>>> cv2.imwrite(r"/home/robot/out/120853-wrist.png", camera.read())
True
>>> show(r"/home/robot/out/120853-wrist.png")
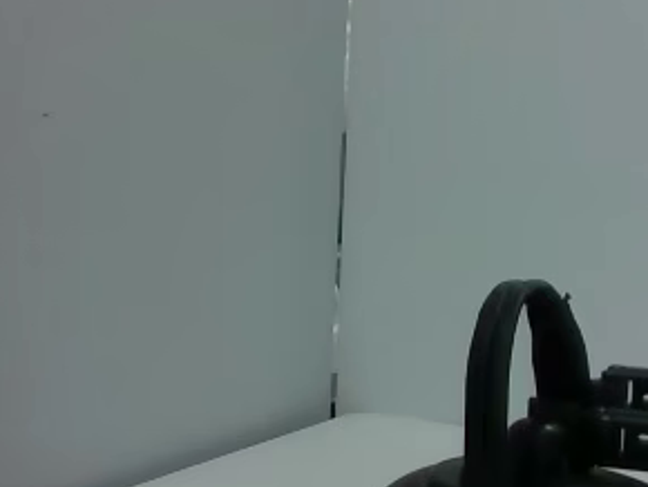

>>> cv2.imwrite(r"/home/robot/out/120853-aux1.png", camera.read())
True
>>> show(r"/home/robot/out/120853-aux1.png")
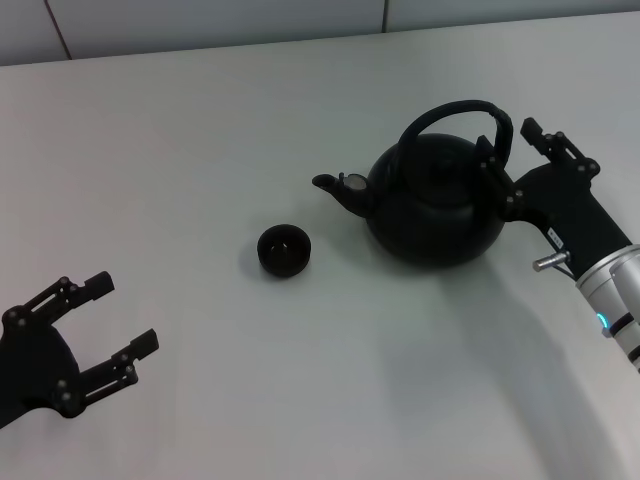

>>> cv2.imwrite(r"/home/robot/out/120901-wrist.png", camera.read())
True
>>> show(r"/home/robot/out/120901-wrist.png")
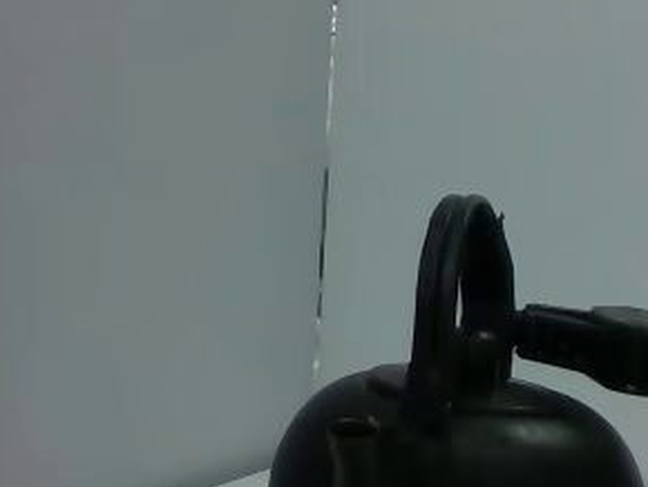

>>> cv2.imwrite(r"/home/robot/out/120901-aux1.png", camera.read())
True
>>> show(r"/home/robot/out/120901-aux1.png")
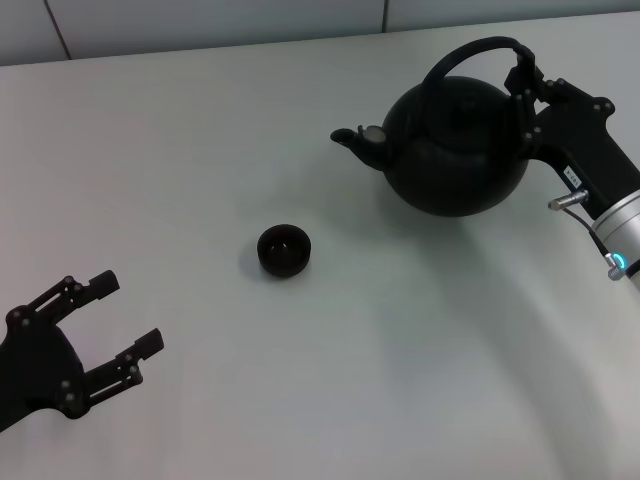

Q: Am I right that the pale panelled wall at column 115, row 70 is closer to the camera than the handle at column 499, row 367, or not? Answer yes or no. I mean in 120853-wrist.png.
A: no
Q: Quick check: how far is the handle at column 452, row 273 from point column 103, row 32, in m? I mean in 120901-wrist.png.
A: Somewhere around 0.363 m.
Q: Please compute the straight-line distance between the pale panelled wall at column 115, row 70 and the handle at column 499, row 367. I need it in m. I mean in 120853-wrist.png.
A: Looks like 0.365 m.
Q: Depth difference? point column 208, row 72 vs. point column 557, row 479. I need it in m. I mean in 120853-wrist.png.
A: About 0.353 m further away.
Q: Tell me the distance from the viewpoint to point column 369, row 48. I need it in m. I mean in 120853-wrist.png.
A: Roughly 0.951 m.
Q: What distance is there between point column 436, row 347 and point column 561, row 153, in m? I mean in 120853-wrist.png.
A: Estimated: 0.161 m.
